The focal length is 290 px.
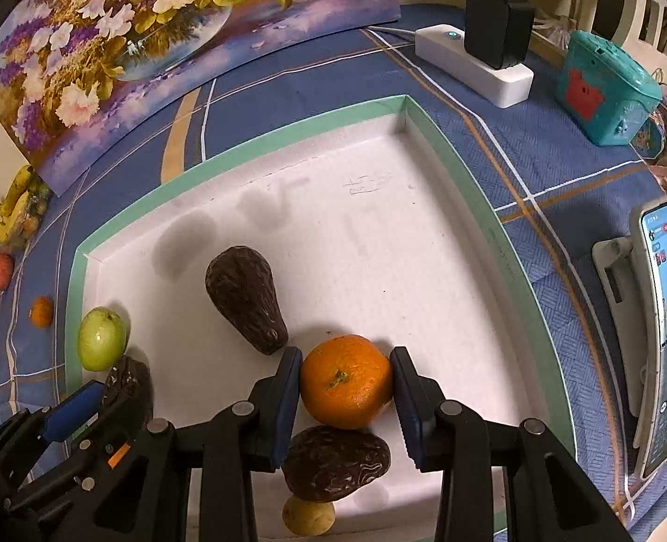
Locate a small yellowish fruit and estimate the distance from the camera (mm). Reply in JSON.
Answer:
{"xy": [308, 516], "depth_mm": 90}

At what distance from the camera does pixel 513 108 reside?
172mm

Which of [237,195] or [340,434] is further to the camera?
[237,195]

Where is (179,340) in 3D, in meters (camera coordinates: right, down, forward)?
(-0.095, 0.041, 0.153)

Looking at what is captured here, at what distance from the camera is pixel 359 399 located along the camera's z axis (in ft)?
0.308

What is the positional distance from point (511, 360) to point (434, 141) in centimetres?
12.4

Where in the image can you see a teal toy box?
(601, 92)

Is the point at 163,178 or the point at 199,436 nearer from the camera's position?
the point at 199,436

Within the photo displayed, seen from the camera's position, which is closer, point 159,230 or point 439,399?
point 439,399

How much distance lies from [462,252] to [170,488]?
155mm

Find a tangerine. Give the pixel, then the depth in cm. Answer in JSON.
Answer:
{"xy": [347, 381], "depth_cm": 9.6}

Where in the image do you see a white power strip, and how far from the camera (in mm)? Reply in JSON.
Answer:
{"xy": [475, 64], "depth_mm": 166}

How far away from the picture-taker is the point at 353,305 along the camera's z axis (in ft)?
0.460

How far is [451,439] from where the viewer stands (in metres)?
0.063

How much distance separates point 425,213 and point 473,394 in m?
0.098

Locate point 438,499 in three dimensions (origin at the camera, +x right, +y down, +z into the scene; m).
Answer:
(0.049, 0.108, 0.097)

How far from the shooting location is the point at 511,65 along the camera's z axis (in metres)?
0.152

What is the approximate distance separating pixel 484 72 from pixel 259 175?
7.68 inches

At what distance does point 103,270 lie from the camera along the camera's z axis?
0.636 feet

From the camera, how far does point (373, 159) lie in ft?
0.561

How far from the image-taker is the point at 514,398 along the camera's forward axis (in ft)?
0.350
